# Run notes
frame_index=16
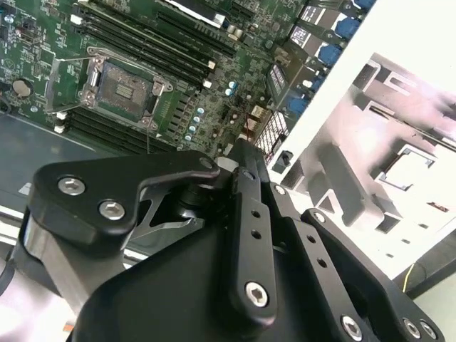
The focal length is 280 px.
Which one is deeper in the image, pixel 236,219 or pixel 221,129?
pixel 221,129
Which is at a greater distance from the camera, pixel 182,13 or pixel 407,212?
pixel 407,212
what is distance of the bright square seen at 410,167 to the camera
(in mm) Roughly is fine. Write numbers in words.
three hundred seventy-eight millimetres
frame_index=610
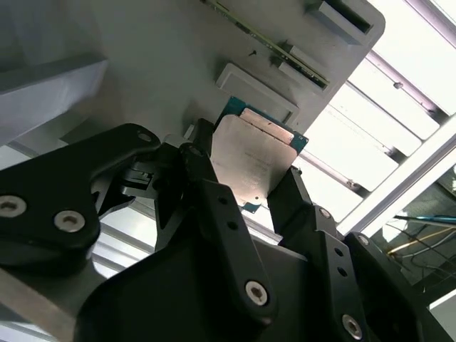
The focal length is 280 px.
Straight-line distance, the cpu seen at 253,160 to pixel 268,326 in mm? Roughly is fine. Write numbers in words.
eighty-nine millimetres
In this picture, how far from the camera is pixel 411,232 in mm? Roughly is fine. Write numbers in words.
one thousand two hundred seventy-four millimetres
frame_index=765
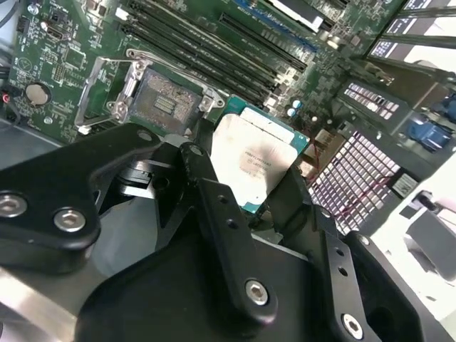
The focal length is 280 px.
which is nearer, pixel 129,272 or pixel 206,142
pixel 129,272
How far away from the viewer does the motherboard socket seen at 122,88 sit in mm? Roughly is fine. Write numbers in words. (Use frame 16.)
three hundred thirty-six millimetres
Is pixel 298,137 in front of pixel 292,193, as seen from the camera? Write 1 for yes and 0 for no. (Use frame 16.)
1
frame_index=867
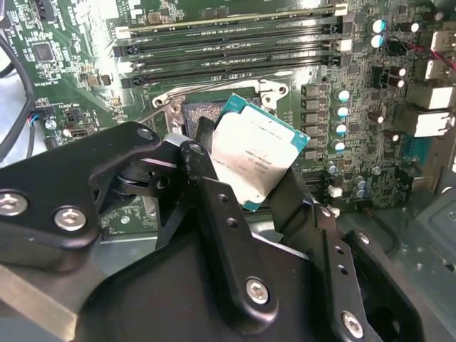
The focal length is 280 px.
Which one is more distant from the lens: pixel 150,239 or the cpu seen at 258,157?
pixel 150,239
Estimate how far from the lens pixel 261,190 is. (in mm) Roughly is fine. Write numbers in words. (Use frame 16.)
one hundred thirty-one millimetres
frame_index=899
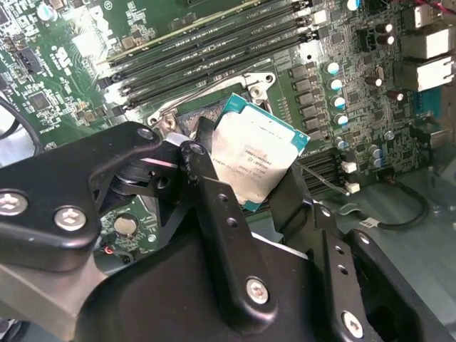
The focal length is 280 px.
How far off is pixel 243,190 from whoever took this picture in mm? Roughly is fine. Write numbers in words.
one hundred fifty-three millimetres
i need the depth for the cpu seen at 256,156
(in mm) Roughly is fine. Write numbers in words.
one hundred forty-four millimetres
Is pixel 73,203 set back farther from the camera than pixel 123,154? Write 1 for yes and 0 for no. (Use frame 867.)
0
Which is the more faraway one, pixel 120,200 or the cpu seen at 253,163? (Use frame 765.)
the cpu seen at 253,163
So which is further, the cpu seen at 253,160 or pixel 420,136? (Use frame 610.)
pixel 420,136
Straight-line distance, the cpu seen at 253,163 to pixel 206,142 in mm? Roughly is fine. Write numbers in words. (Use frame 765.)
twenty-nine millimetres
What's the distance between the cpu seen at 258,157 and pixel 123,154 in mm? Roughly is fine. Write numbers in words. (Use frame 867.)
seventy-three millimetres
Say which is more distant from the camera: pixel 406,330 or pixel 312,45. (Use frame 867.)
pixel 312,45
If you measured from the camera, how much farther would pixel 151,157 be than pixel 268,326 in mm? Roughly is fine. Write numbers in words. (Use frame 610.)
forty-six millimetres
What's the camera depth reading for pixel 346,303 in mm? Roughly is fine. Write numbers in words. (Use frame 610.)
seventy-three millimetres
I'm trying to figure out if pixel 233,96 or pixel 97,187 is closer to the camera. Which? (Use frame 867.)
pixel 97,187
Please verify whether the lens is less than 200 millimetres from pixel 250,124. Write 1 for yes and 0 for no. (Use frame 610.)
1
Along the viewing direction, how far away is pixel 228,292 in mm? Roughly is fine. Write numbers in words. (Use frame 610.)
sixty-two millimetres
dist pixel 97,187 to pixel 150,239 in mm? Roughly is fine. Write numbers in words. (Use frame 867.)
one hundred ninety-three millimetres
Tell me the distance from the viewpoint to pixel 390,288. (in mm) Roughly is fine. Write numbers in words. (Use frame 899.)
ninety-six millimetres
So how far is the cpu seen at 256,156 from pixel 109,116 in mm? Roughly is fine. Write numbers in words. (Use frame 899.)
one hundred thirty-seven millimetres
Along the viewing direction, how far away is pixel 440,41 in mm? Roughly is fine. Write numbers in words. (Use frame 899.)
one hundred seventy-seven millimetres
